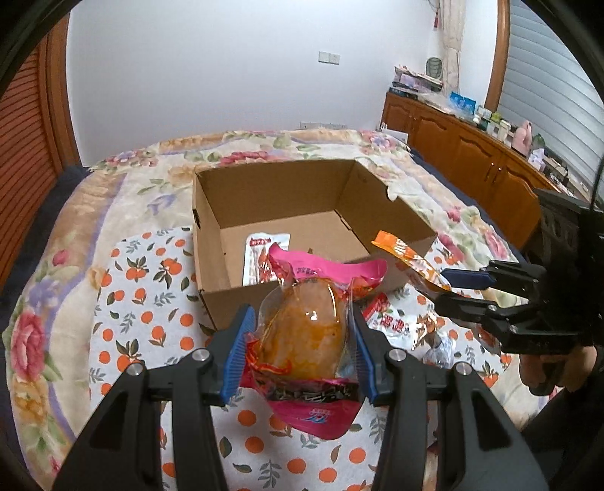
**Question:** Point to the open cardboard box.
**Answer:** (230, 306)

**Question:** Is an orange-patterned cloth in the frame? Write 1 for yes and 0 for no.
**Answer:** 1

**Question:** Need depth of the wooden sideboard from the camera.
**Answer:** roughly 1064 millimetres

